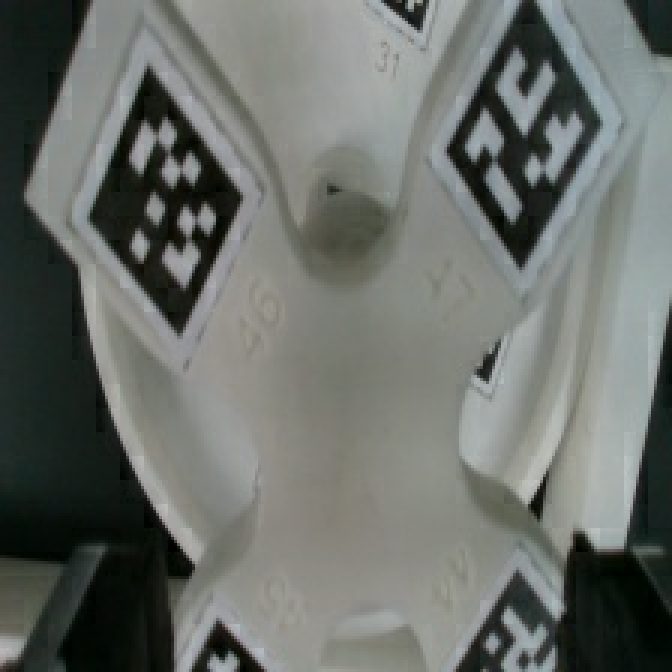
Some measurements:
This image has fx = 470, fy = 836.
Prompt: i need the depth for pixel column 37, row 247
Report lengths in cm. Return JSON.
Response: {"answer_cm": 19.7}

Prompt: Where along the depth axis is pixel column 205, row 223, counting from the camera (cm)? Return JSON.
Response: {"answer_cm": 8.7}

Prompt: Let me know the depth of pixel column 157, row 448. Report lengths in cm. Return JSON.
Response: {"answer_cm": 19.9}

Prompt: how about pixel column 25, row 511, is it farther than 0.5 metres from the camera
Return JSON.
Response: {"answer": false}

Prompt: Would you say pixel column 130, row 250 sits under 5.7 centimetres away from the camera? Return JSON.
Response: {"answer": false}

